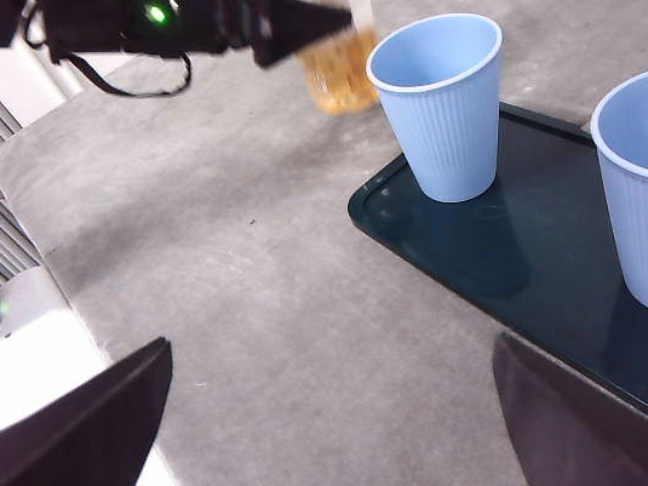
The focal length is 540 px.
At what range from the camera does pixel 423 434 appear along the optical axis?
29.2 cm

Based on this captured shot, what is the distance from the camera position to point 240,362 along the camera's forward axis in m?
0.36

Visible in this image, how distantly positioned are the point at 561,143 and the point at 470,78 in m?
0.13

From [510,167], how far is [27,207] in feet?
1.65

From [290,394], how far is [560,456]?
255 mm

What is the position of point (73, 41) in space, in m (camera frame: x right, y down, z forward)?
(-0.158, -0.127, 0.345)

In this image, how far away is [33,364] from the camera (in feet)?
1.40

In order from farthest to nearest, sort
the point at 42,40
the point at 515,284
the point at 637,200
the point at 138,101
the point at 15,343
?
1. the point at 138,101
2. the point at 15,343
3. the point at 42,40
4. the point at 515,284
5. the point at 637,200

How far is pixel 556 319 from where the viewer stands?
11.98 inches

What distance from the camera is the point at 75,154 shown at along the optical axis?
649mm

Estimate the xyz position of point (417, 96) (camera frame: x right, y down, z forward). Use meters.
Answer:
(0.054, -0.085, 0.313)

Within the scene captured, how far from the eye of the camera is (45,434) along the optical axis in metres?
0.08

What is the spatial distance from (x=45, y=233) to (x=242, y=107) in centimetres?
23.8

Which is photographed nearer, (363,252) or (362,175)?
(363,252)

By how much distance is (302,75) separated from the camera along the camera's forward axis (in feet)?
1.96

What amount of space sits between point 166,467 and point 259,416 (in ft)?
0.20

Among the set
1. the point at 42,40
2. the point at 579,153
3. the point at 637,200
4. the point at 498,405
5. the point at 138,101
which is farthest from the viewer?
the point at 138,101

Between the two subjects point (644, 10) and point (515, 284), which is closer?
point (515, 284)

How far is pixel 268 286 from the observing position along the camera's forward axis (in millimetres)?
401

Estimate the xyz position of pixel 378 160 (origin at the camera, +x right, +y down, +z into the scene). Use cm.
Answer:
(4.6, -6.9, 45.4)

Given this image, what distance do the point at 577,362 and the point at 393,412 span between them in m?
0.10

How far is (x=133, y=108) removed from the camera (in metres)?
0.68

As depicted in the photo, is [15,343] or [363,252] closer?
[363,252]
